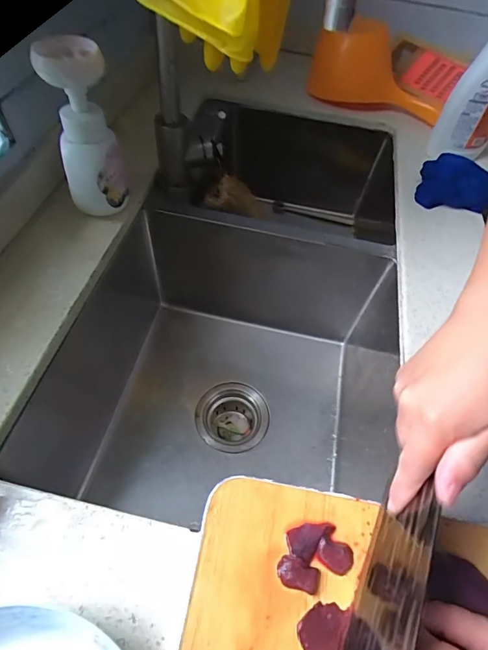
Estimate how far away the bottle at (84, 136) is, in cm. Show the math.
Edge pixels: (59, 35), (114, 214)
Real size ≈ 21.3 cm
Apparent size = √((114 − 59)² + (214 − 35)²) = 187 px
Focal length ≈ 390 px
Distance from the camera = focal length × real size / apparent size = 390 × 21.3 / 187 = 44.4 cm
